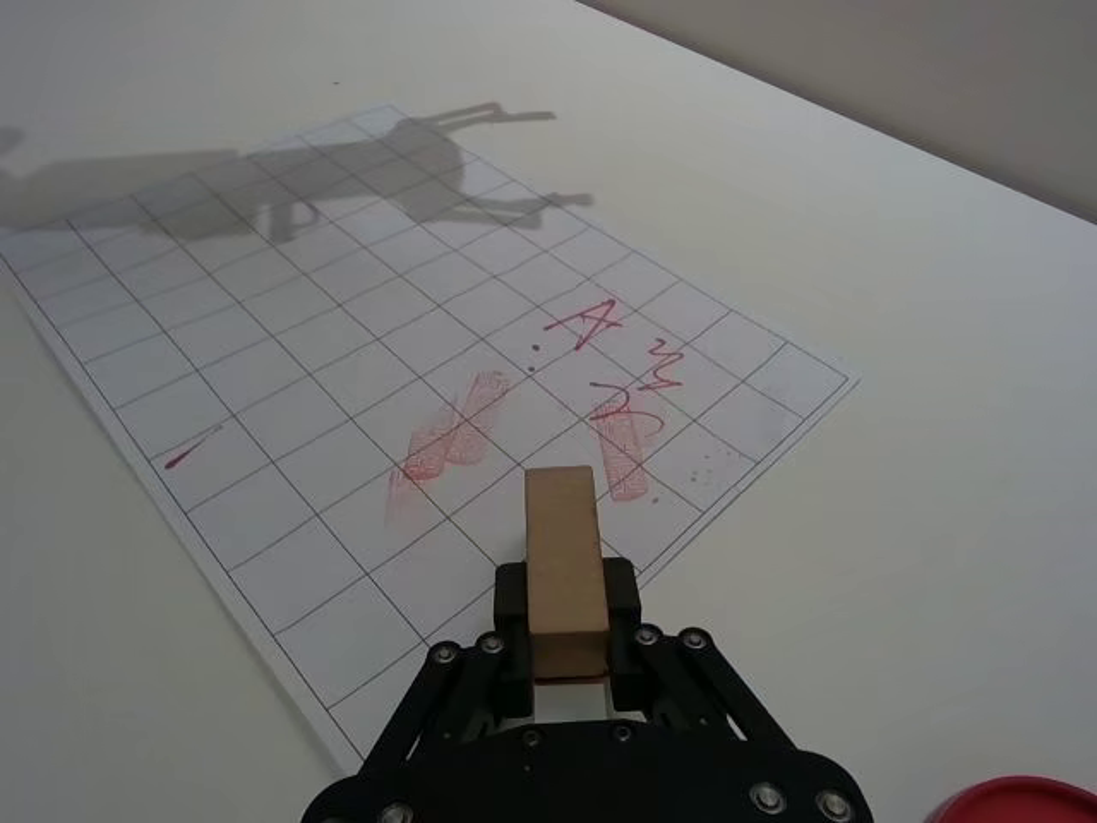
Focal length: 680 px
Prompt: Which is closer: the tan wooden stamp at (x=564, y=558), the red smears at (x=449, y=432)?
Response: The tan wooden stamp is closest.

Prompt: will need to grip the tan wooden stamp at (x=564, y=558), how wide is it
Use millimeters.
Response: Something like 18 mm.

Prompt: What does the tan wooden stamp at (x=564, y=558) measure lengthwise in millimeters?
Response: It measures roughly 52 mm.

